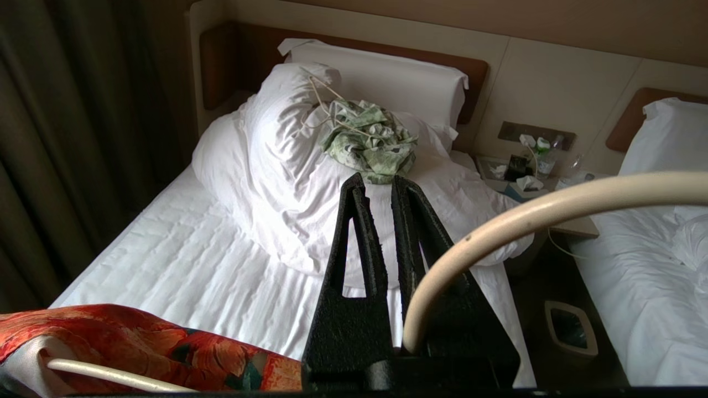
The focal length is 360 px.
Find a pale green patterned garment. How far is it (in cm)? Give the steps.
Location: (374, 152)
Edges: (330, 113), (409, 168)
Span in pixels = sqrt((409 - 330)^2 + (168 - 113)^2) = 96 px
Real span ≈ 27.3 cm
Distance = focal length * real span / span in pixels = 360 * 27.3 / 96 = 102.4 cm
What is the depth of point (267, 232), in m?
1.038
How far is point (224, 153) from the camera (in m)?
1.176
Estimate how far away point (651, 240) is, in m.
1.323
